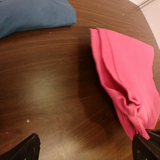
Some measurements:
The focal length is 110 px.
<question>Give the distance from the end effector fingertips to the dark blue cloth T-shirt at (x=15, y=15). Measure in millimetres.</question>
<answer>I estimate 199mm.</answer>
